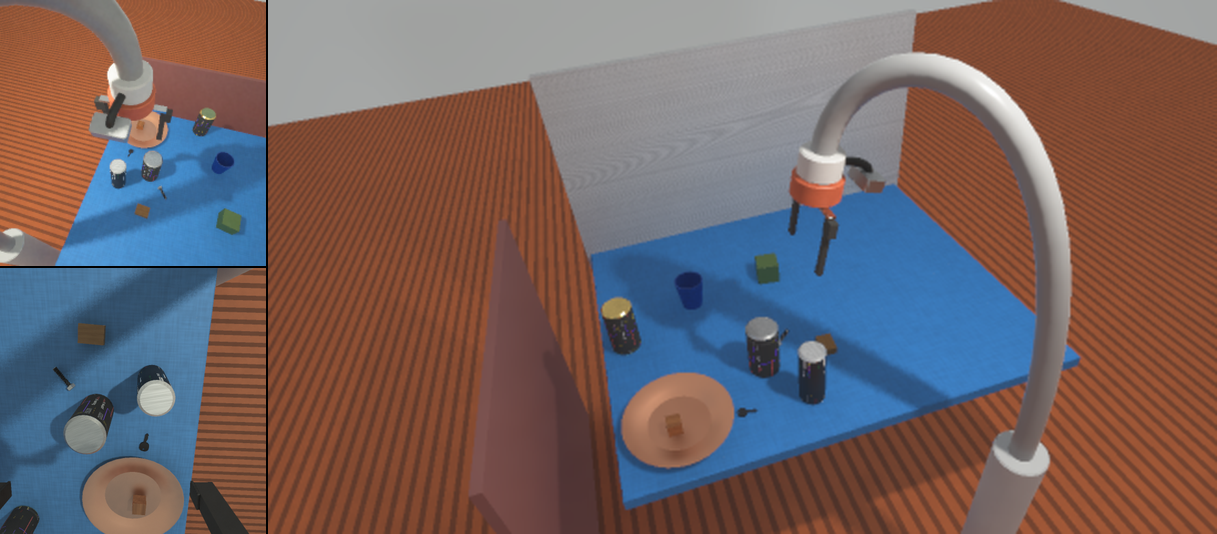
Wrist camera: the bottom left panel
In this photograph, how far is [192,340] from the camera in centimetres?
43.3

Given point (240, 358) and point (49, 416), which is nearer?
point (49, 416)

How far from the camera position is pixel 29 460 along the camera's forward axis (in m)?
0.517

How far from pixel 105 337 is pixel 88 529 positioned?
1.475 ft

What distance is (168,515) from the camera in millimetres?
535

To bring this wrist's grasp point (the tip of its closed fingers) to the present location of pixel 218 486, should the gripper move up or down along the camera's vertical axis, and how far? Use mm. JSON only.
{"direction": "down", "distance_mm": 423}

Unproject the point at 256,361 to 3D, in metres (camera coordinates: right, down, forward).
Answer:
(0.580, -0.186, 1.121)

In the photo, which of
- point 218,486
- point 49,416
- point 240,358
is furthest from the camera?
point 218,486

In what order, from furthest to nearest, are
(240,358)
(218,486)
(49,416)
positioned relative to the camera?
(218,486) > (240,358) > (49,416)

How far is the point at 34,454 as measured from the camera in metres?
0.513

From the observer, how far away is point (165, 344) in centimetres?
43.6

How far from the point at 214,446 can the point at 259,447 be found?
23.4cm

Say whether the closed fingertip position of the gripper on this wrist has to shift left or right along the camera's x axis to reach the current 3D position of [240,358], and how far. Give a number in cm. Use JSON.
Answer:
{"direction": "right", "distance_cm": 52.2}

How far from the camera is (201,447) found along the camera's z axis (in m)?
1.266

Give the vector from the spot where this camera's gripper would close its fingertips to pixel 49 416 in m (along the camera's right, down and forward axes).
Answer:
(-0.151, -0.020, 0.343)

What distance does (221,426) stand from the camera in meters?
1.226

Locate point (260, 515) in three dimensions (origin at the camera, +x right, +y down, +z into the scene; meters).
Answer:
(0.739, 0.661, 1.391)

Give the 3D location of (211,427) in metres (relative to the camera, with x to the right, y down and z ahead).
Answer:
(0.403, 0.135, 1.229)

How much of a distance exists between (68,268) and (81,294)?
4.3 centimetres

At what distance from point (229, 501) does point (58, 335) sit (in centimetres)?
135.0

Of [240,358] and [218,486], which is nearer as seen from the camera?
[240,358]

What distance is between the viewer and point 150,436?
0.493m

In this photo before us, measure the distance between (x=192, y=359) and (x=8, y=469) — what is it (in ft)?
1.496

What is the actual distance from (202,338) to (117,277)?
18.1 cm

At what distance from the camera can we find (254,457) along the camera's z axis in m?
1.277
